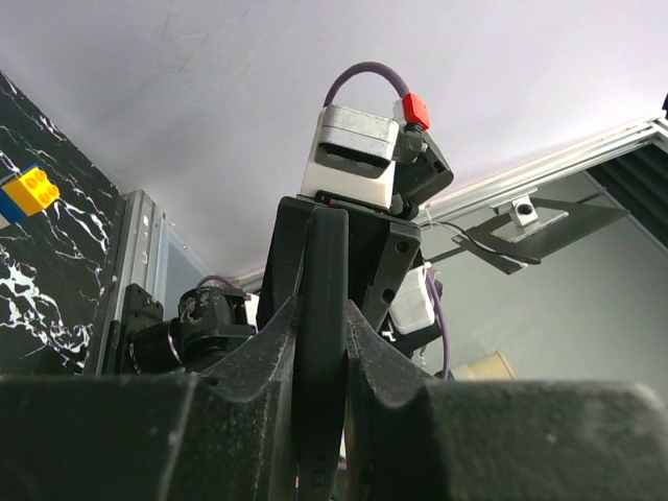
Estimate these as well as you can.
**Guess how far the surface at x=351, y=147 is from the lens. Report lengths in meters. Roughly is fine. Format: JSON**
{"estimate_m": 0.22}

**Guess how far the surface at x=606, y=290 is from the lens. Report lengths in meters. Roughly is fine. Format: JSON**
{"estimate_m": 2.57}

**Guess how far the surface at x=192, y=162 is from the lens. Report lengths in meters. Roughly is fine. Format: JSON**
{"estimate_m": 0.64}

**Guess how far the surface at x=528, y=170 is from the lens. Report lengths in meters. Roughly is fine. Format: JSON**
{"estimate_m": 0.80}

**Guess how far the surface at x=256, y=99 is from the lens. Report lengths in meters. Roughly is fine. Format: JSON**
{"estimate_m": 0.58}

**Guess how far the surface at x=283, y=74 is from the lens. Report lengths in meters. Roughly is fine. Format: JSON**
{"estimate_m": 0.56}

